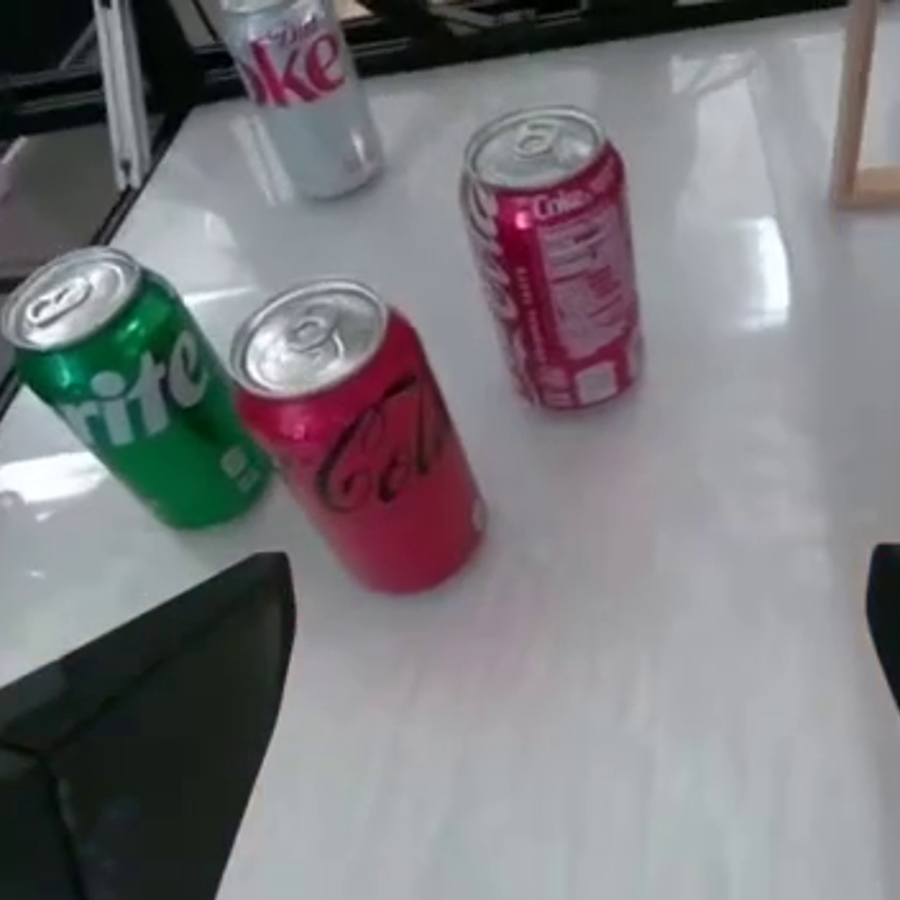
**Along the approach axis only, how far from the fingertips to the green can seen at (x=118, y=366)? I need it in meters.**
About 0.203 meters along the axis.

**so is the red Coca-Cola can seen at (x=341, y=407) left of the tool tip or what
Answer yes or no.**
Yes

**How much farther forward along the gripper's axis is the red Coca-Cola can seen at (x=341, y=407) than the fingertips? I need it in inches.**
Still 6.0 inches.

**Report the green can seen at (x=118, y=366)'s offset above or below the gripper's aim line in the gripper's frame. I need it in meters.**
For the arm to point straight at the green can seen at (x=118, y=366), its up/down shift in the gripper's own frame is 0.021 meters down.

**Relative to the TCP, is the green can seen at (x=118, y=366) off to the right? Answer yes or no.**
No

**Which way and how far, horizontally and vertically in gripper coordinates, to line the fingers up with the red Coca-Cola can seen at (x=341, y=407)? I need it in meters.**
Move the gripper 0.061 meters to the left and 0.021 meters down.

